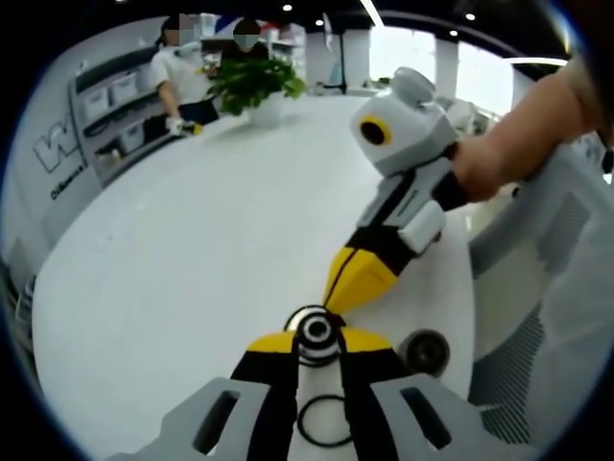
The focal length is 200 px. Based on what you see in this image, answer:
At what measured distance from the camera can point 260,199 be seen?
0.297 m

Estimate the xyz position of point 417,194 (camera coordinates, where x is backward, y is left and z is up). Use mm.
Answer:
(-123, -69, 28)

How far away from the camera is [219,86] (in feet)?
1.703

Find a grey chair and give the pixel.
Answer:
[565,289]

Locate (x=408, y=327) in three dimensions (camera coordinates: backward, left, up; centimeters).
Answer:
(-14.7, -7.9, -7.7)

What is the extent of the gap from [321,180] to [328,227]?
0.383ft

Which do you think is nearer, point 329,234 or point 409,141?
point 409,141

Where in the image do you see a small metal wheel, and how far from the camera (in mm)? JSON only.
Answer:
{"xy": [317, 329], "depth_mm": 136}

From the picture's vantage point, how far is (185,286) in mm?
188

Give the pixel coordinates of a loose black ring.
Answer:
(327, 421)

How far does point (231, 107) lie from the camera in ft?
1.903

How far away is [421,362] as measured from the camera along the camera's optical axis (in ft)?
0.356

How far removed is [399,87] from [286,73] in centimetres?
62.1

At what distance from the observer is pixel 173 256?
0.220 meters

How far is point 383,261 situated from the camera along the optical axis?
0.389 feet

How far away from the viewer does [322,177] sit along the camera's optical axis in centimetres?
33.4

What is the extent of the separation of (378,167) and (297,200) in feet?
0.466

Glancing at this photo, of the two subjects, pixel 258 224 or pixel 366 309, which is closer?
pixel 366 309

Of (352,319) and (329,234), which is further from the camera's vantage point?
(329,234)

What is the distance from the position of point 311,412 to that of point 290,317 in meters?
0.078
